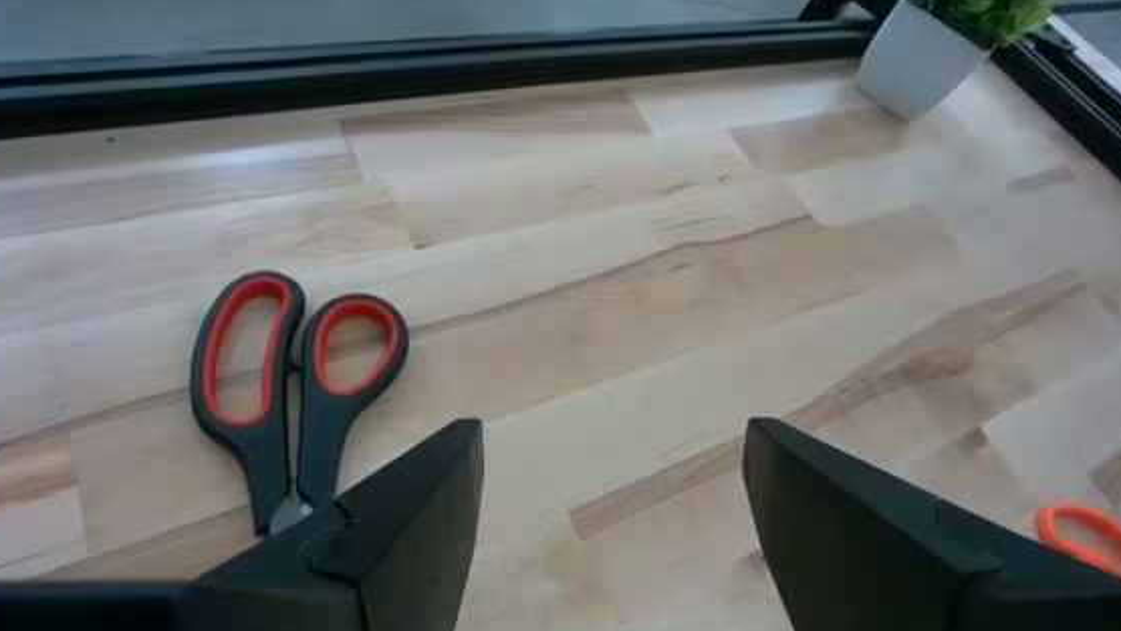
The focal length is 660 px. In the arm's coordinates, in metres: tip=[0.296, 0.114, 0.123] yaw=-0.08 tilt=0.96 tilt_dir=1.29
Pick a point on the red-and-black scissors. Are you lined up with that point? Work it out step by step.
Red-and-black scissors: at (253, 434)
Where the gripper would land if lowered vertically: (478, 601)
Error right in the picture ≈ -0.083 m
Error up in the picture ≈ 0.047 m
Picture right, in the arm's axes = (cos(yaw), sin(yaw)) = (cos(-0.08), sin(-0.08)) = (0.997, -0.080)
Picture up, in the arm's axes = (-sin(yaw), cos(yaw)) = (0.080, 0.997)
Move = error right × picture right + error up × picture up = -0.083 × (0.997, -0.080) + 0.047 × (0.080, 0.997) = (-0.079, 0.053) m
Target = tip + move = (0.296, 0.114) + (-0.079, 0.053) = (0.217, 0.167) m
Distance to move = √((-0.079)² + 0.053²) = 0.095 m
Lined up (within 0.02 m)? 0.095 ≥ 0.02, so no
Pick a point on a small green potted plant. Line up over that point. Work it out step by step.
Small green potted plant: at (978, 1)
Where the gripper would land if lowered vertically: (478, 601)
Error right in the picture ≈ 0.270 m
Error up in the picture ≈ 0.344 m
Picture right, in the arm's axes = (cos(yaw), sin(yaw)) = (cos(-0.08), sin(-0.08)) = (0.997, -0.080)
Picture up, in the arm's axes = (-sin(yaw), cos(yaw)) = (0.080, 0.997)
Move = error right × picture right + error up × picture up = 0.270 × (0.997, -0.080) + 0.344 × (0.080, 0.997) = (0.297, 0.321) m
Target = tip + move = (0.296, 0.114) + (0.297, 0.321) = (0.593, 0.435) m
Distance to move = √(0.297² + 0.321²) = 0.437 m
Already lined up (within 0.02 m)? 0.437 ≥ 0.02, so no
